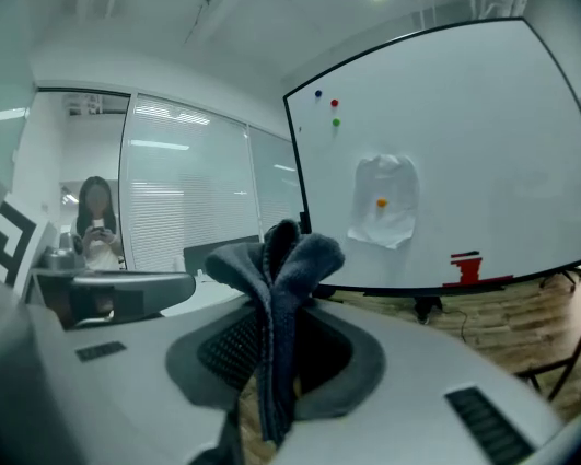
The estimated depth of the dark blue cloth at pixel (276,276) from the camera is 9.7 cm.
Depth comparison of the point at (135,306) and the point at (313,208): the farther is the point at (313,208).
Going straight from the point at (135,306) to the dark blue cloth at pixel (276,276) covers 10.6 cm.
The estimated depth of the point at (378,265) from the camera is 53.5 cm.
